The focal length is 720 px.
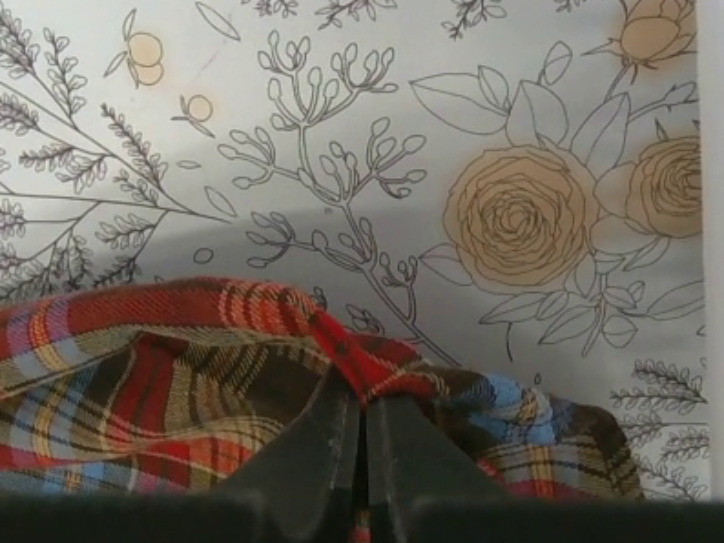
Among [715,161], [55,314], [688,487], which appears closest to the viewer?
[715,161]

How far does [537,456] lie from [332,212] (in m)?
0.08

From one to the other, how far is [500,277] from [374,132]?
2.03 inches

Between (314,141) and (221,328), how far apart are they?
59 millimetres

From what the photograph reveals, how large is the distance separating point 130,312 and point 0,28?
0.09 meters

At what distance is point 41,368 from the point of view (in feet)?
0.57

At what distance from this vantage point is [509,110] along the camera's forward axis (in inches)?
7.06

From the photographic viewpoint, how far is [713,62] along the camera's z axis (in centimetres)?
7.4

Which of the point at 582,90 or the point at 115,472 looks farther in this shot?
the point at 115,472

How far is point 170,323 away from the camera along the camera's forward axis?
16.3 cm

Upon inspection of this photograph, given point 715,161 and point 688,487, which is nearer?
point 715,161

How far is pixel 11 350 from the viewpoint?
0.568ft

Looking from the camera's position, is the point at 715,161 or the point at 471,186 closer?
the point at 715,161

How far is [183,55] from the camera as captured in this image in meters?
0.19

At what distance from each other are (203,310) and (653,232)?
115 mm

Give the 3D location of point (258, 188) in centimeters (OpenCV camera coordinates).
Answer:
(-2.8, -2.3, 19.7)

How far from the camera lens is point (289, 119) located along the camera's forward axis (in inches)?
7.44

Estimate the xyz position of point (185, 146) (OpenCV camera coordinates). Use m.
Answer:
(-0.048, -0.034, 0.196)

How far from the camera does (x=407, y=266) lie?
0.647ft

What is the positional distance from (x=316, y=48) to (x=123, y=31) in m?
0.05

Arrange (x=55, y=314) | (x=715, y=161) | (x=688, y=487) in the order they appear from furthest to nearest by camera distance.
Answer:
(x=688, y=487)
(x=55, y=314)
(x=715, y=161)

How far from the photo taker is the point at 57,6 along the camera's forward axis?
0.19 metres

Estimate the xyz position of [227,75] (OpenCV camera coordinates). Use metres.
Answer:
(-0.035, -0.051, 0.188)
